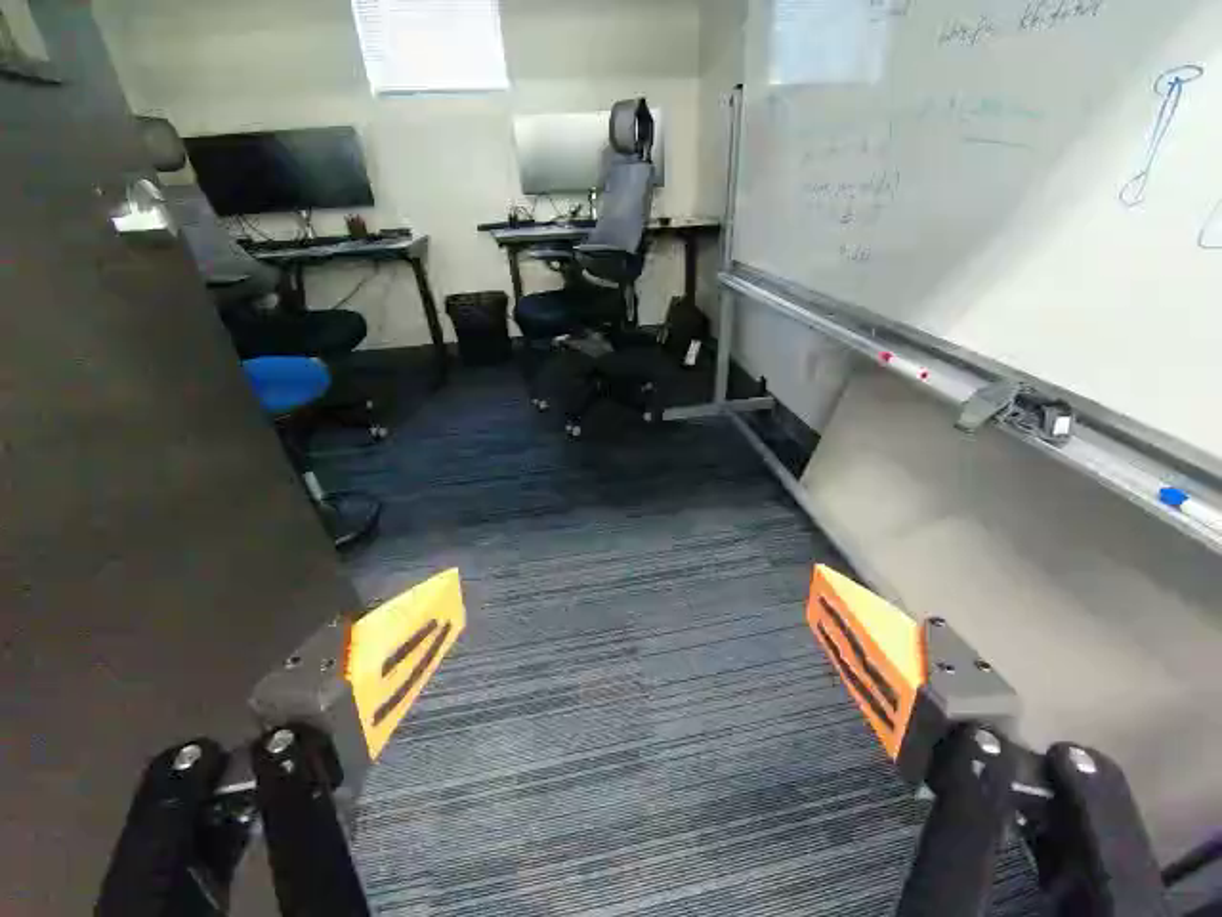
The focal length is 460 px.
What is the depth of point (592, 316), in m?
1.884
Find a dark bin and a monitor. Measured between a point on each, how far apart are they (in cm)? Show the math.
Dark bin: pixel (478, 314), depth ≈ 277.1 cm
Monitor: pixel (312, 167), depth ≈ 230.1 cm
Gap in the image plane ≈ 92.2 cm
Depth gap = 277.1 − 230.1 = 47.0 cm
Straight-line distance = √(gap in the image plane² + depth gap²) = √(92.2² + 47.0²) = 103.5 cm
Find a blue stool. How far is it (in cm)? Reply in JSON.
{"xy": [291, 383], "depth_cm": 123.5}
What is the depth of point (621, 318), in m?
1.904
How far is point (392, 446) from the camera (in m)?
2.049
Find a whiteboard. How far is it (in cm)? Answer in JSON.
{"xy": [986, 172], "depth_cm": 72.9}
